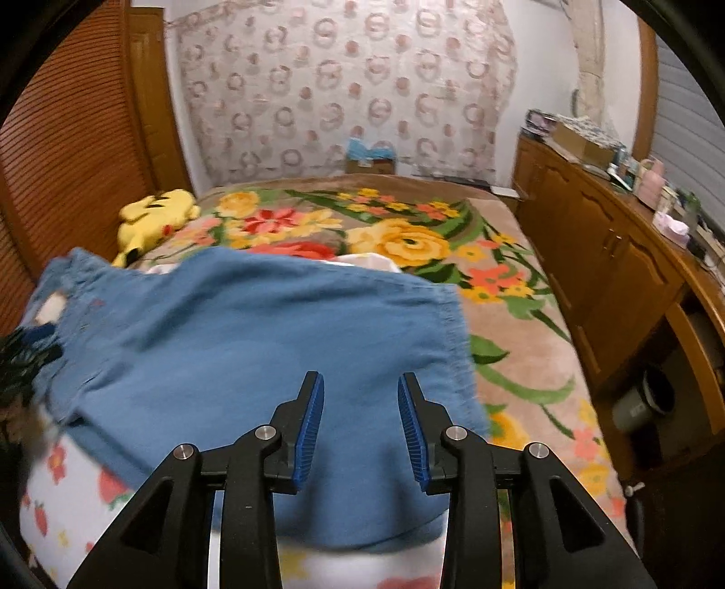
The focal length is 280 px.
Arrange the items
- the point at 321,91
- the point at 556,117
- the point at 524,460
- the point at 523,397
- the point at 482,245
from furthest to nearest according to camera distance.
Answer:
1. the point at 321,91
2. the point at 556,117
3. the point at 482,245
4. the point at 523,397
5. the point at 524,460

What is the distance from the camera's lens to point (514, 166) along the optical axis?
4.684 feet

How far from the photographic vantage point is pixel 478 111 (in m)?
1.231

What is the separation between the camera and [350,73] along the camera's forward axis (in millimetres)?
1187

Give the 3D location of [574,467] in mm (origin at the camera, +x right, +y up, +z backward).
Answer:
(323, -223, -294)

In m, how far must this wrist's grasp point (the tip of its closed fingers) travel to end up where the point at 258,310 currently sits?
0.107

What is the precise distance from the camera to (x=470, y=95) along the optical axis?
117.7 cm

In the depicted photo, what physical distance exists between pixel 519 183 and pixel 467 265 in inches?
49.29

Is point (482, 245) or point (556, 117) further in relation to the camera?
point (556, 117)

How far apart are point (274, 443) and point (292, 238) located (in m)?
0.709

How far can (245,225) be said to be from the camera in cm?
78.8

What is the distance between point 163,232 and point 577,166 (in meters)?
1.640

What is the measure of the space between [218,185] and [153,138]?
2.008 ft

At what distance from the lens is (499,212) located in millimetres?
887

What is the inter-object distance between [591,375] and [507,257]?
65.6 cm

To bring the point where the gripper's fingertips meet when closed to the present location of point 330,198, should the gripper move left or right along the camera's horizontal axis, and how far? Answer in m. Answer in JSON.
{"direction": "left", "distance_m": 0.089}

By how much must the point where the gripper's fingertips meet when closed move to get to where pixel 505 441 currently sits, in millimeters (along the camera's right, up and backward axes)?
(209, -138, -212)

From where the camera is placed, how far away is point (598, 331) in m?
0.812

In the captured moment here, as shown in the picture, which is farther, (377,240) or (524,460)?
(377,240)

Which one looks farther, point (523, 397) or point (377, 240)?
point (377, 240)

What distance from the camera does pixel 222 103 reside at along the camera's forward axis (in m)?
1.294

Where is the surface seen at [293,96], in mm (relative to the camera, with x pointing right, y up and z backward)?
(-362, 1274, -1289)

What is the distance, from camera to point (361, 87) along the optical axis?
4.078ft

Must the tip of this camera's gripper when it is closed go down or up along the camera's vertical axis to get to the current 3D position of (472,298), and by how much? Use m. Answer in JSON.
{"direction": "up", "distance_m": 0.075}

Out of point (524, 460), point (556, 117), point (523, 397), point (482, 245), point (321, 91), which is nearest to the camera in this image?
point (524, 460)

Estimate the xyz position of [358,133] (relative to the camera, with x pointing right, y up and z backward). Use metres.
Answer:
(0.015, 1.067, -1.441)

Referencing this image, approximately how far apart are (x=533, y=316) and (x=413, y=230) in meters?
0.390
